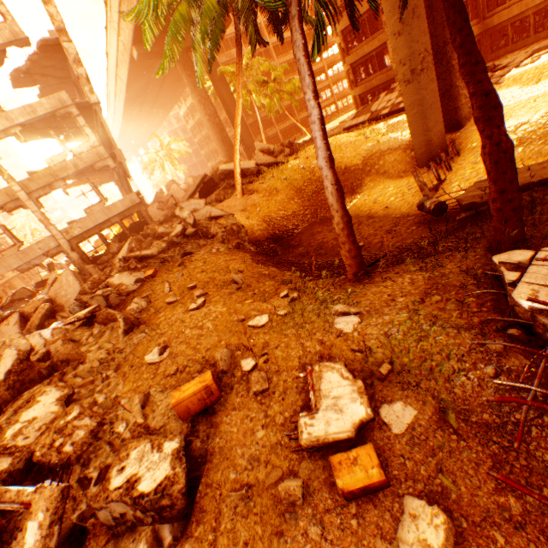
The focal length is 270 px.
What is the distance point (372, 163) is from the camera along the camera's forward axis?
1794 centimetres

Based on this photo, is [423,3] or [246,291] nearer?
[246,291]

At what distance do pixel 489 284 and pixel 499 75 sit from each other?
2166cm

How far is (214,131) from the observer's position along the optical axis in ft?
104

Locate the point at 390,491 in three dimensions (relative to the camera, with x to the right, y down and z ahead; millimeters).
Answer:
(1221, 2267, 2861)

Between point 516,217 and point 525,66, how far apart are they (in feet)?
68.5

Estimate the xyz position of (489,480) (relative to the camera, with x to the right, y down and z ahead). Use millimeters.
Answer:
(2106, 2022, 2680)

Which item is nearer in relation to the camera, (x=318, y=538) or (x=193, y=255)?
(x=318, y=538)

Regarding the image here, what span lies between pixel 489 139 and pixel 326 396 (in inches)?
210

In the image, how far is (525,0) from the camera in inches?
826

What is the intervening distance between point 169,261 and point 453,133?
674 inches

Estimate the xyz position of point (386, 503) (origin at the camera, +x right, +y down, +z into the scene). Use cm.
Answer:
(115, 234, 280)

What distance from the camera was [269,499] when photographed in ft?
10.6

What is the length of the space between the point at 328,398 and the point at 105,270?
15169mm

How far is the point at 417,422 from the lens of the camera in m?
3.26

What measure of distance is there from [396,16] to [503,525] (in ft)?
56.5

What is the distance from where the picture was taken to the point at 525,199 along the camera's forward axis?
23.5 ft

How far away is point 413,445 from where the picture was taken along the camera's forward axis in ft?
10.2

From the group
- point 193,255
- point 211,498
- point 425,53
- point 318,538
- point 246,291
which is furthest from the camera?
point 425,53

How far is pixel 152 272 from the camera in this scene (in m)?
11.0

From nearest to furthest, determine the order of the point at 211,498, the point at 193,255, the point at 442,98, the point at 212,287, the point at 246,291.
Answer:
the point at 211,498 → the point at 246,291 → the point at 212,287 → the point at 193,255 → the point at 442,98

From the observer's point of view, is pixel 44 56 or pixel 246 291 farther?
pixel 44 56

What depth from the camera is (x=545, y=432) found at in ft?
9.36
